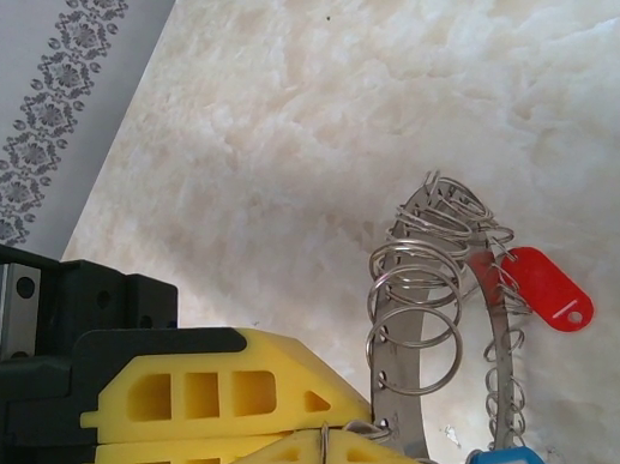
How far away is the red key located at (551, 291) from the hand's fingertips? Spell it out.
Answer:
Seventeen centimetres.
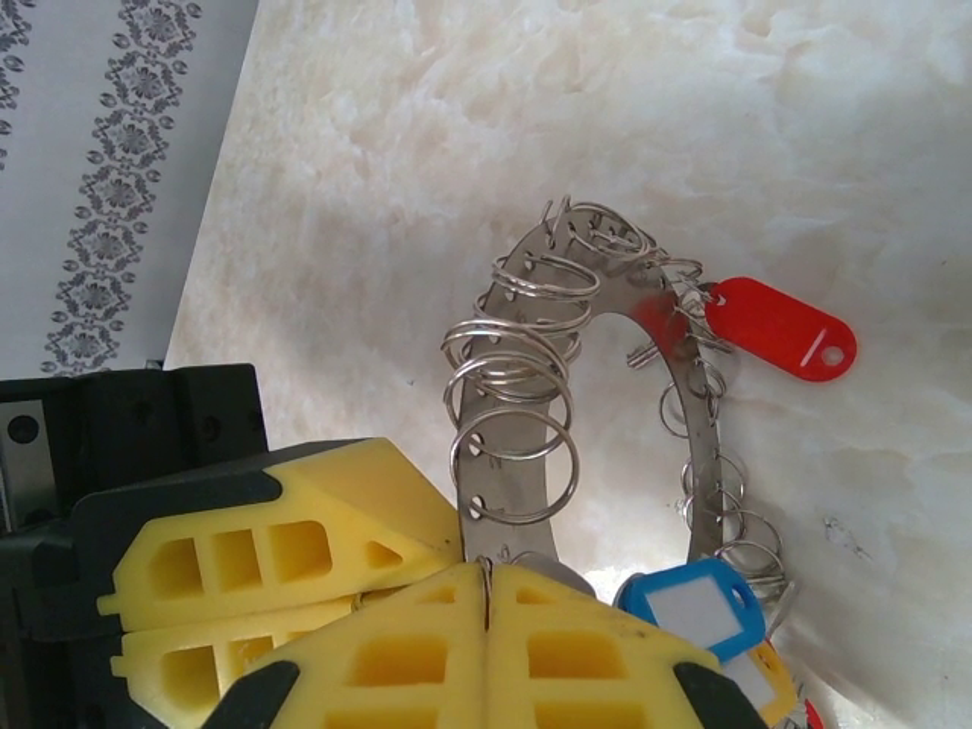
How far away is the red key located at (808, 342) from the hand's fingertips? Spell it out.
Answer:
Fifteen centimetres.
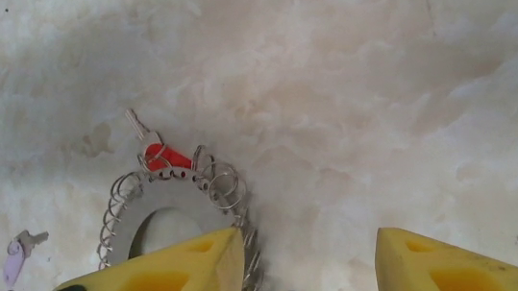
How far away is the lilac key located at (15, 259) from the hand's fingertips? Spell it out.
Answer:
Forty-one centimetres.
